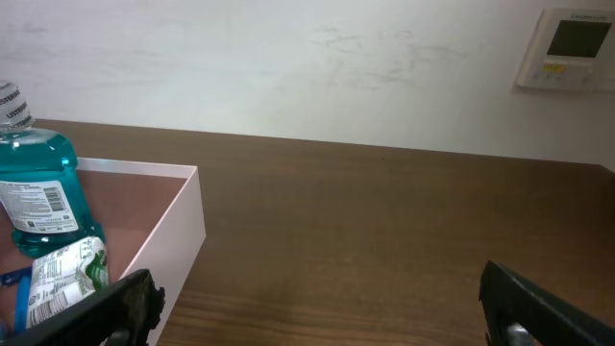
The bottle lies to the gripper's left.
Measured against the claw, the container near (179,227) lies left.
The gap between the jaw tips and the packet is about twenty-seven centimetres.
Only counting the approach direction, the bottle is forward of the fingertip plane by sixteen centimetres.
